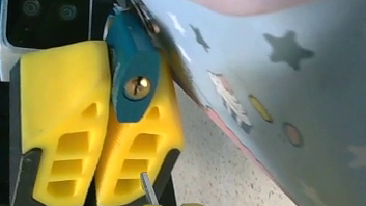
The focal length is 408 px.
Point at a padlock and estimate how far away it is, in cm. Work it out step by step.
Location: (127, 56)
Edges: (129, 12), (141, 119)
Span in pixels = sqrt((141 - 129)^2 + (119 - 12)^2) = 108 px
Physical span ≈ 3.2 cm
Depth = focal length * physical span / span in pixels = 408 * 3.2 / 108 = 12.1 cm
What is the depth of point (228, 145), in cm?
35.8
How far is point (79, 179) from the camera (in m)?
0.140
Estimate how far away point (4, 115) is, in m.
0.177
